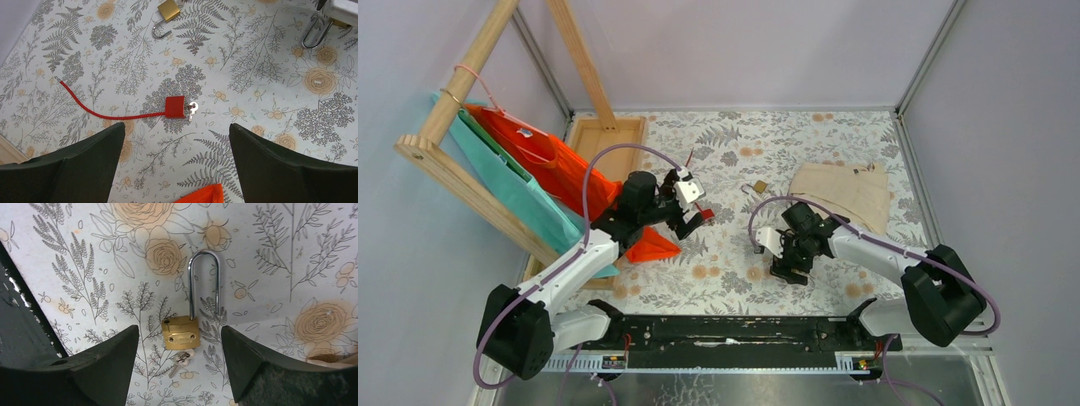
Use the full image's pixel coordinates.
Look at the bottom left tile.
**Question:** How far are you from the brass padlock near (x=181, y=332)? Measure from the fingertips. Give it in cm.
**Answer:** 0.4 cm

